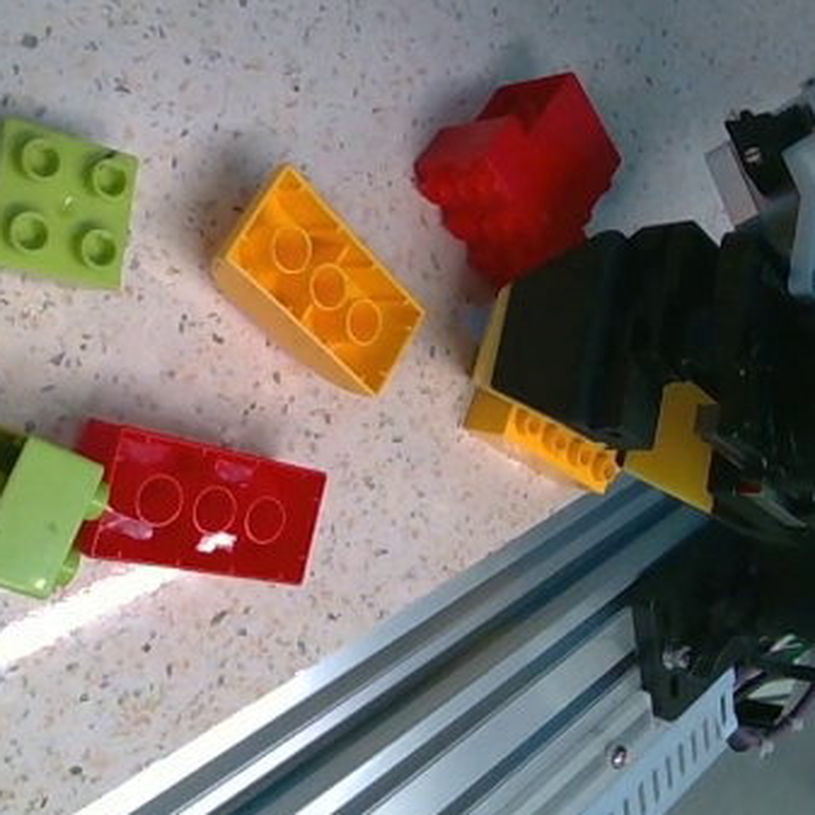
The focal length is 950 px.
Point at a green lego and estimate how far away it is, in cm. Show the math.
Pixel: (47, 204)
Opposite edges: (35, 275), (62, 135)
Size in the image = sqrt((62 - 35)**2 + (275 - 135)**2) = 143 px
Physical size ~ 3.2 cm
Depth = focal length * physical size / size in the image = 950 * 3.2 / 143 = 21.3 cm
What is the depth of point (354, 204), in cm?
28.6
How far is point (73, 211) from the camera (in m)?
0.210
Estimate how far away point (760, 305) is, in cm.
25.4
